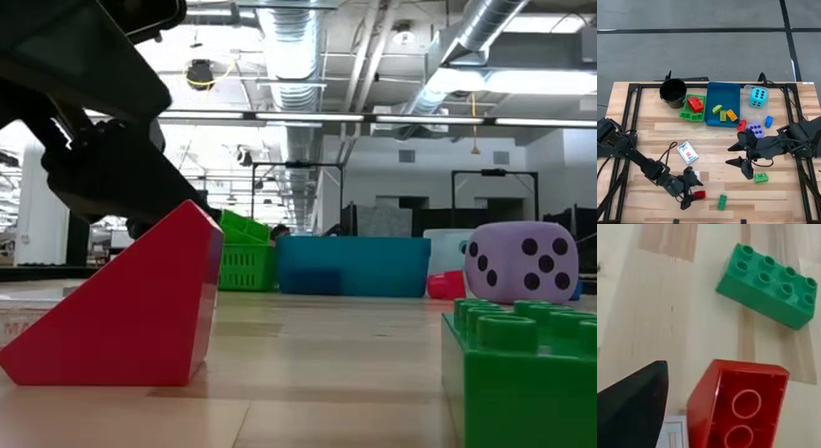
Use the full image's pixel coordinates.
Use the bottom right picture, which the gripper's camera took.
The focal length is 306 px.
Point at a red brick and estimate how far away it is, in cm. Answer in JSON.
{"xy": [736, 423], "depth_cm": 12.7}
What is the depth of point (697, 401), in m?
0.137
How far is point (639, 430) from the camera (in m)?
0.080
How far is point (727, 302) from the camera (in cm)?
20.2
